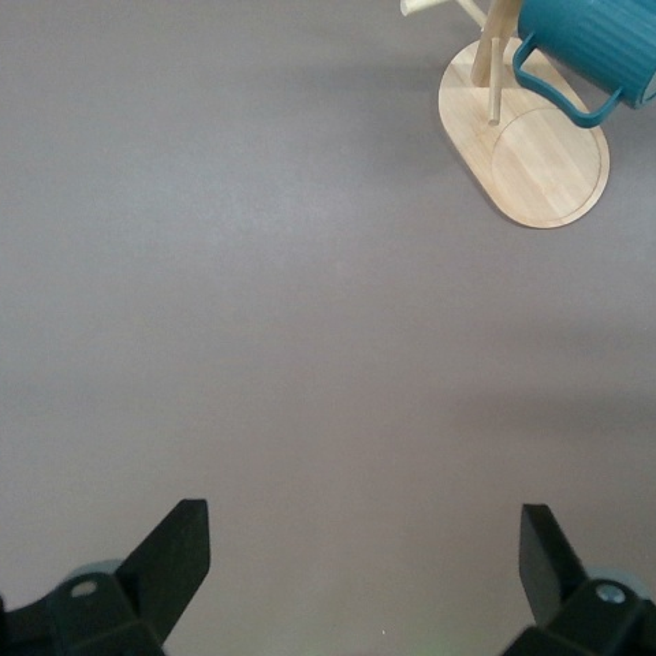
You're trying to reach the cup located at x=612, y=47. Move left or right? The cup located at x=612, y=47 is positioned to the gripper's right.
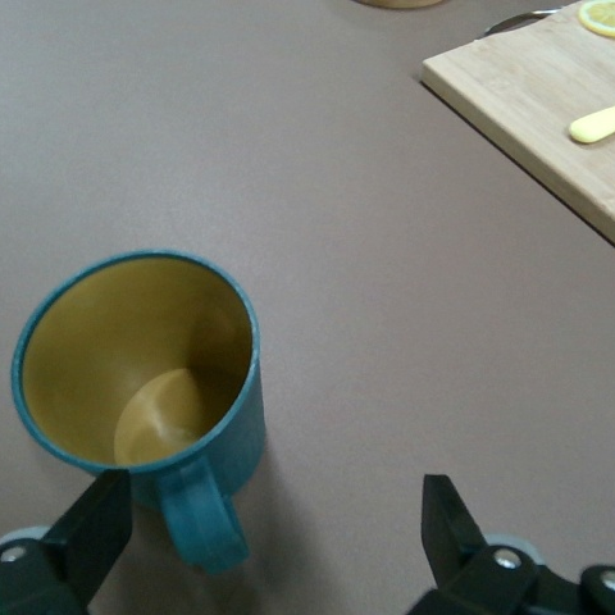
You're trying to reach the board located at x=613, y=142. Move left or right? The board located at x=613, y=142 is positioned to the gripper's right.
